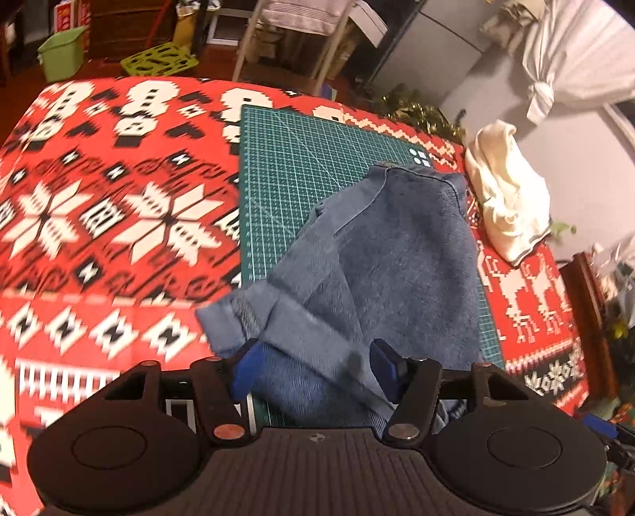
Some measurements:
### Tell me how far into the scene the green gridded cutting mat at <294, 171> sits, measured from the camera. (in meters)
0.311 m, roughly.

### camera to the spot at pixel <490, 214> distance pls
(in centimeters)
Somewhere near 38.3 cm.

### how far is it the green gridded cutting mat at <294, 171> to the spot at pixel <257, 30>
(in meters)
They're about 1.396 m apart.

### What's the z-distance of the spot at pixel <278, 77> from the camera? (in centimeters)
123.3 cm.

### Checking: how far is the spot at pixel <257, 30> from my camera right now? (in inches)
I'd estimate 42.5 in.

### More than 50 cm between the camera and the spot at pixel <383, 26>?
yes

